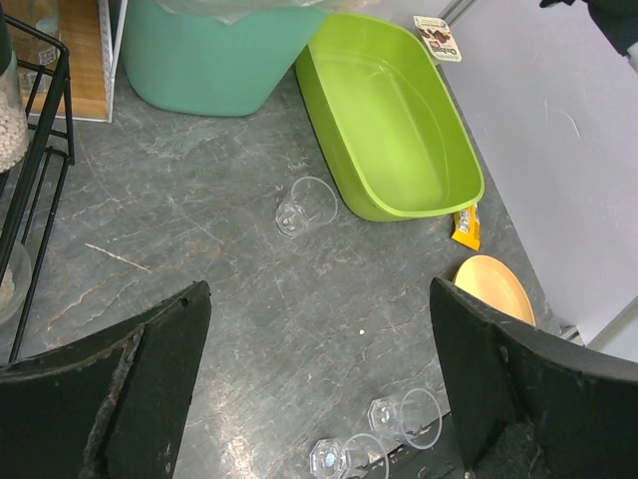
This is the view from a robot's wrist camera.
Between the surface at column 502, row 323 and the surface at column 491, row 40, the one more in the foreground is the surface at column 502, row 323.
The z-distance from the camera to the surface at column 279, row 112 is 58.6 cm.
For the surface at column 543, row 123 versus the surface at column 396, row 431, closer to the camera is the surface at column 396, row 431.
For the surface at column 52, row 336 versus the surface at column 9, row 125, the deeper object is the surface at column 52, row 336.
